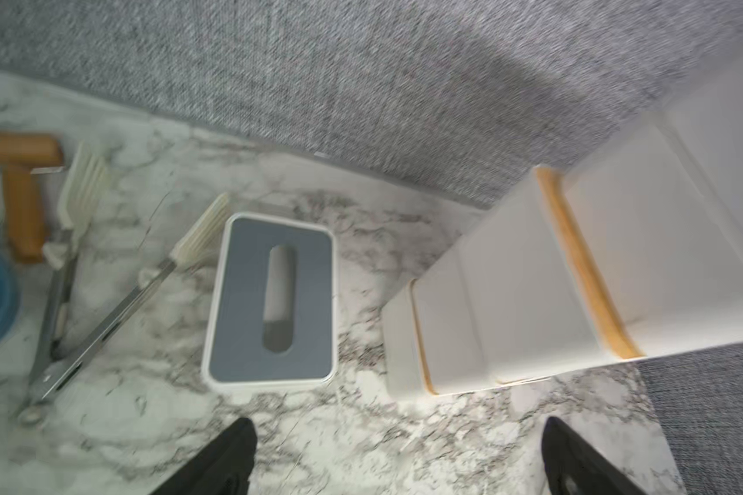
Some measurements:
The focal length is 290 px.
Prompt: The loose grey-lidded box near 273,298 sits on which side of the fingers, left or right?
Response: left

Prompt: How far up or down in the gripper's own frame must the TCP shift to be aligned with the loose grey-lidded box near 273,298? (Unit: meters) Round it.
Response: 0.08 down

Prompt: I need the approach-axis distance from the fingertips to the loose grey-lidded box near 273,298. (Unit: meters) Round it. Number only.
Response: 0.20

